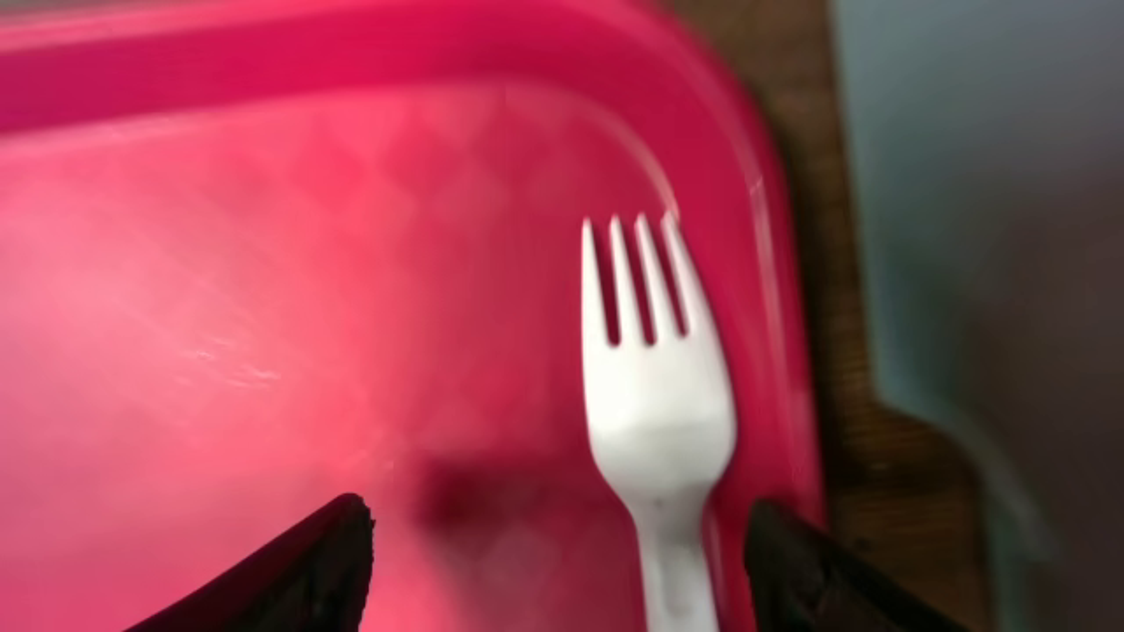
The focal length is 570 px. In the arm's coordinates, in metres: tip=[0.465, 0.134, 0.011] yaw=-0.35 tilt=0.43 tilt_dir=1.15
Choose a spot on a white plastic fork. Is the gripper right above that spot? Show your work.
White plastic fork: pixel (654, 422)
Spot straight below the gripper: (553, 495)
Error right in the picture ~ 0.018 m
Error up in the picture ~ 0.016 m
Picture right, in the arm's axes = (cos(yaw), sin(yaw)) = (cos(-0.35), sin(-0.35)) = (0.939, -0.343)
Picture up, in the arm's axes = (-sin(yaw), cos(yaw)) = (0.343, 0.939)
Move = error right * picture right + error up * picture up = 0.018 * (0.939, -0.343) + 0.016 * (0.343, 0.939) = (0.022, 0.009) m
Goal = tip + move = (0.465, 0.134) + (0.022, 0.009) = (0.487, 0.143) m
Length of the move = sqrt(0.022**2 + 0.009**2) = 0.024 m
Lined up (within 0.02 m)? 0.024 >= 0.02, so no
